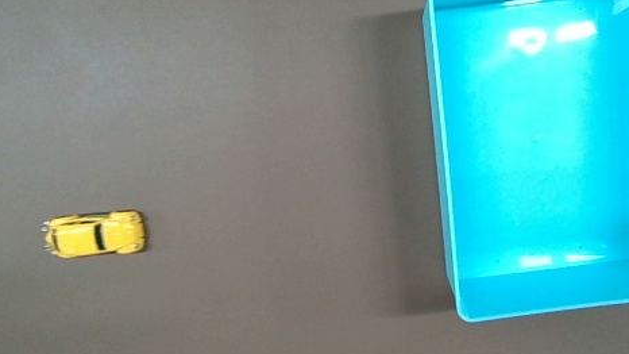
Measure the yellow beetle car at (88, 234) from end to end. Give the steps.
True span ≈ 11.0 cm
Endpoints: (45, 238), (145, 230)
Span in the image = √((145 − 45)² + (238 − 230)²) = 100 px
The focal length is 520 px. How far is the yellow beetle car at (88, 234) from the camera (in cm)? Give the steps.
Depth = focal length × true span / span in the image = 520 × 11.0 / 100 = 57.2 cm
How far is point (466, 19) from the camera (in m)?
0.555
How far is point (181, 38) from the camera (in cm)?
56.0
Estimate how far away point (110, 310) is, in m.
0.612
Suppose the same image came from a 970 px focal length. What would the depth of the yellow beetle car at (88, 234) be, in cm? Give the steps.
Depth = focal length × true span / span in the image = 970 × 11.0 / 100 = 106.7 cm
